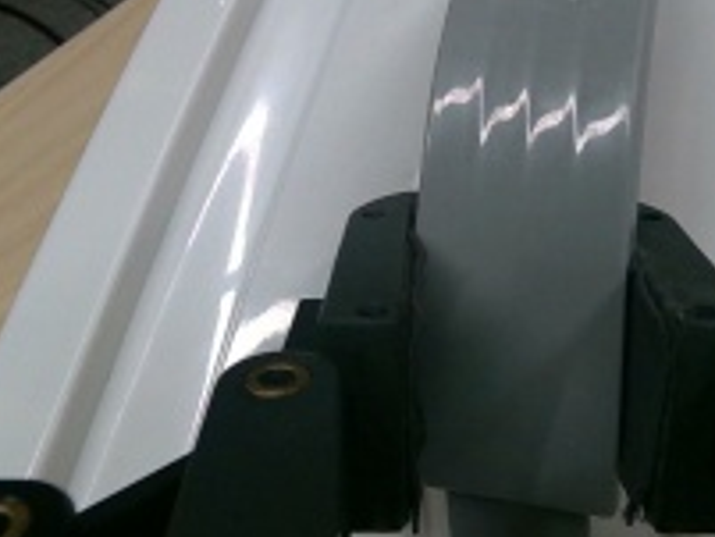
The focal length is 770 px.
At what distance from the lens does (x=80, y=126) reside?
32.0 cm

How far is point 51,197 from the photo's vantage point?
0.31m

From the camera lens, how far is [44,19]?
1.27 m

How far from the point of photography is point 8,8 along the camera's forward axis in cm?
128.9

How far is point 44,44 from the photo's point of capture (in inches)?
49.01

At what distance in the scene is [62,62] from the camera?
0.34 metres

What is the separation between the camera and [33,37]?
125.4 cm
